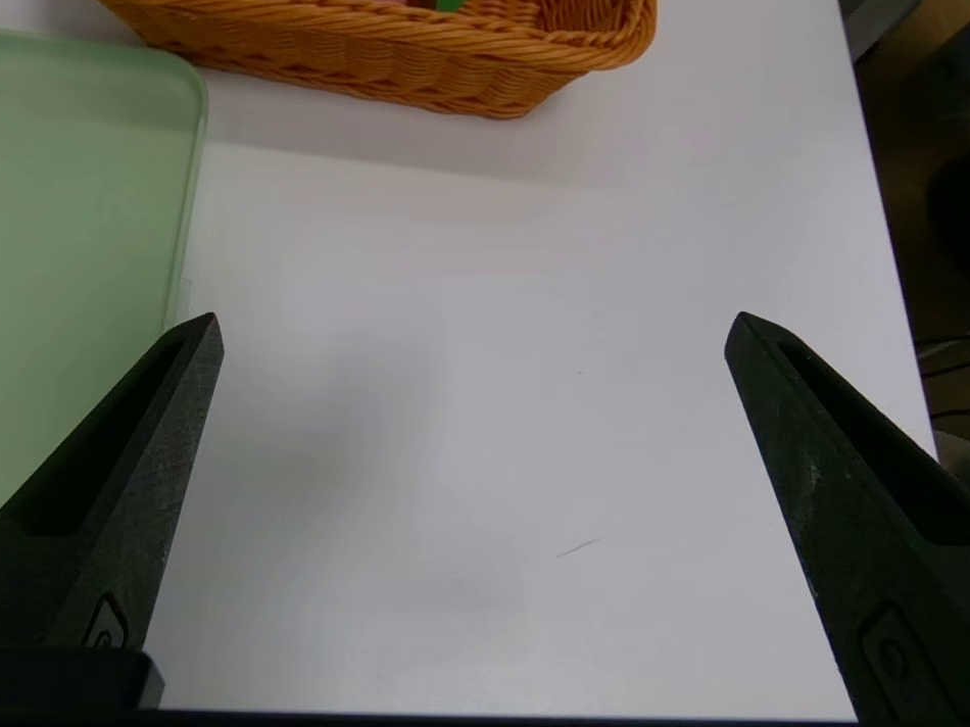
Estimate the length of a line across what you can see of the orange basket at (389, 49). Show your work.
Real size ≈ 24.2 cm
Edge pixels: (180, 55), (641, 55)
Size in the image = 641 - 180 = 461 px
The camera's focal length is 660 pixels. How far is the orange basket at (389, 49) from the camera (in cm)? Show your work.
Depth = focal length × real size / size in the image = 660 × 24.2 / 461 = 34.6 cm
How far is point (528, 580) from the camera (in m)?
0.302
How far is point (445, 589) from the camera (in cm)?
29.6
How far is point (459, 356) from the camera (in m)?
0.335
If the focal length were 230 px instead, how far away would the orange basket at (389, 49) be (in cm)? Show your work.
Depth = focal length × real size / size in the image = 230 × 24.2 / 461 = 12.1 cm
